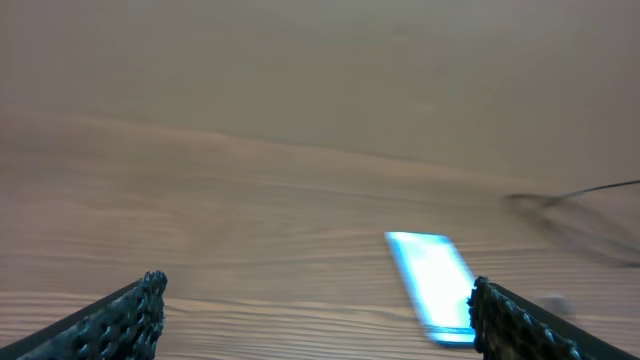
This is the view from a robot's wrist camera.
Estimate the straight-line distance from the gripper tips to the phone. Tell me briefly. 30.6 centimeters from the fingertips.
